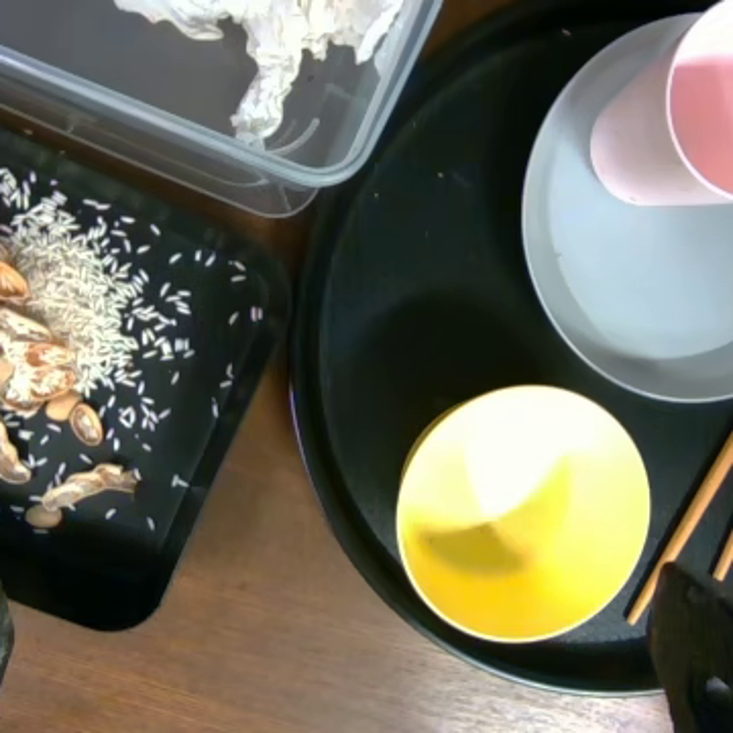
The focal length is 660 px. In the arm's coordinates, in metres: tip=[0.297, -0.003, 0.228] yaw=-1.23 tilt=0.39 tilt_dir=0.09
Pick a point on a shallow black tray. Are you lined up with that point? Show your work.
Shallow black tray: at (86, 571)
Where the gripper would land: (286, 399)
Error right in the image: about -0.097 m
Error up in the image: about -0.086 m
Image right, in the arm's axes = (cos(yaw), sin(yaw)) = (cos(-1.23), sin(-1.23)) = (0.334, -0.942)
Image up, in the arm's axes = (-sin(yaw), cos(yaw)) = (0.942, 0.334)
Move = error right * image right + error up * image up = -0.097 * (0.334, -0.942) + (-0.086) * (0.942, 0.334) = (-0.113, 0.063) m
New position = tip + move = (0.297, -0.003) + (-0.113, 0.063) = (0.184, 0.060) m
Distance to move = sqrt((-0.113)^2 + 0.063^2) = 0.129 m
Lined up (within 0.02 m)? 0.129 >= 0.02, so no
